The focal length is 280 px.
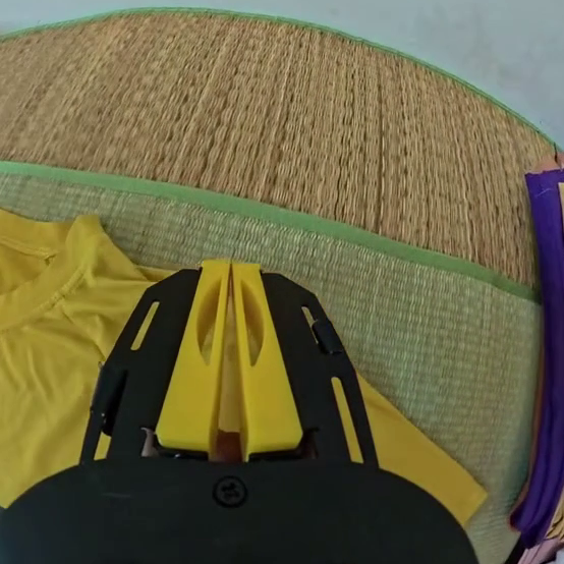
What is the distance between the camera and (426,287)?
0.238 metres

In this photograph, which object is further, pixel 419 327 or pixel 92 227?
pixel 419 327

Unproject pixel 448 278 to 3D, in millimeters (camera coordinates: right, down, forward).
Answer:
(153, -2, 241)

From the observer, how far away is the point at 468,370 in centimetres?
22.8

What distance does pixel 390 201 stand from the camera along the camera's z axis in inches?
9.85

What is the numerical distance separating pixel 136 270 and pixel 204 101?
0.181 meters

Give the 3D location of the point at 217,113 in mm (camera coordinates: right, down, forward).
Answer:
(-58, -163, 241)

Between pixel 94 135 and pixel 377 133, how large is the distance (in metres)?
0.289

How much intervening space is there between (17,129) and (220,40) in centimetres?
27.2

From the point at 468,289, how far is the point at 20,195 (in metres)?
0.449

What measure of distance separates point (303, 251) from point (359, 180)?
9.0 cm

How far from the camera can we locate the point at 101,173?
0.215 meters

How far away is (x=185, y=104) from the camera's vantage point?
23.9 cm

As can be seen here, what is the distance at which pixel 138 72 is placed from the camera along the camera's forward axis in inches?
9.44

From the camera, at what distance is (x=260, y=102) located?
0.249m

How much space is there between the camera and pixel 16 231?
19.0 cm

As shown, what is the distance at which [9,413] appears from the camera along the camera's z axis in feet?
0.537

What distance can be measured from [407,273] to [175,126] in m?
0.252

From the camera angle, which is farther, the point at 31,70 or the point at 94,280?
the point at 31,70

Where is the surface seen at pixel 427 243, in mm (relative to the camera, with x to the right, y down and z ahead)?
(136, -34, 249)

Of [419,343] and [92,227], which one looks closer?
[92,227]
